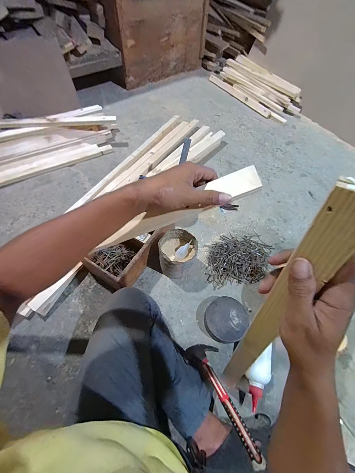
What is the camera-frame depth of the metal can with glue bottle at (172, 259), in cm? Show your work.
Edges: (178, 228), (177, 279)
Real size across the line of sight ≈ 17.6 cm
Size in pixels = √((178 − 177)² + (279 − 228)²) = 51 px
Focal length ≈ 210 px
Depth = focal length × real size / size in pixels = 210 × 17.6 / 51 = 72.5 cm
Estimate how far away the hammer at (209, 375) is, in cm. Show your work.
Edges: (189, 347), (265, 468)
Real size across the line of sight ≈ 36.5 cm
Size in pixels = √((265 − 189)² + (468 − 347)²) = 143 px
Depth = focal length × real size / size in pixels = 210 × 36.5 / 143 = 53.6 cm
